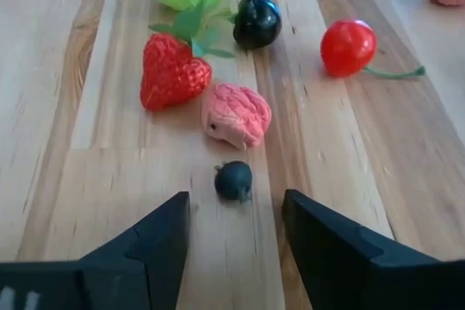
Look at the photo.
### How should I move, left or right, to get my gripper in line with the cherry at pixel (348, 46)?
right

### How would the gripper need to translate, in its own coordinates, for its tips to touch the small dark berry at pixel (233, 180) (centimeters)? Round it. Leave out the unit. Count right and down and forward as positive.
[+0, -1, +0]

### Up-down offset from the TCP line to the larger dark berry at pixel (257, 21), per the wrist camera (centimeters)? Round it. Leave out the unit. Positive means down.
-7

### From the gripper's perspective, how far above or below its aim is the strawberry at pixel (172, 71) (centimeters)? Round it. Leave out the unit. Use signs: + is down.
-5

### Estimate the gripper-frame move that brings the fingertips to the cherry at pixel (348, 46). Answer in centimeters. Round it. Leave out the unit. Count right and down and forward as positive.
[+5, -6, +4]

